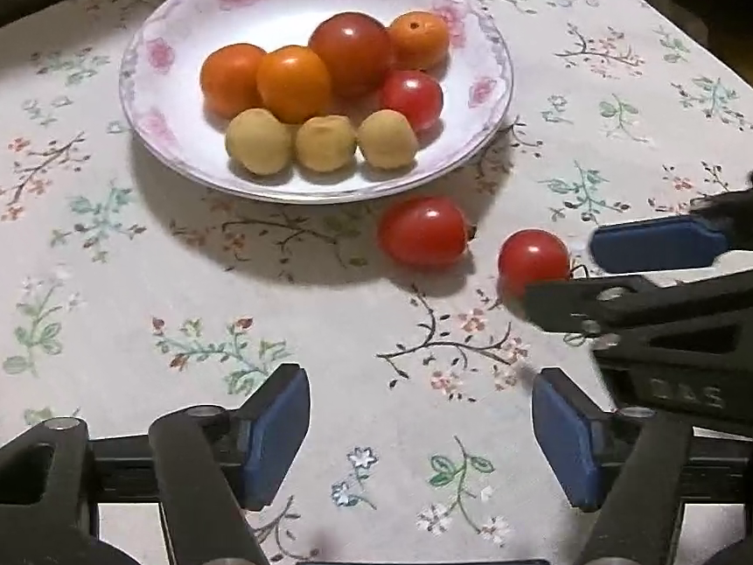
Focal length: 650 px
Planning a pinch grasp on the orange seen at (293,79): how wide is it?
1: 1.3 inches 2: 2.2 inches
1
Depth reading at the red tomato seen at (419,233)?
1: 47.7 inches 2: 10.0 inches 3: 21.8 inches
2
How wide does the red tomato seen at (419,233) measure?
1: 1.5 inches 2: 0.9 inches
1
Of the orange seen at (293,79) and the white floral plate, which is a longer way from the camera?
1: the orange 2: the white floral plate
2
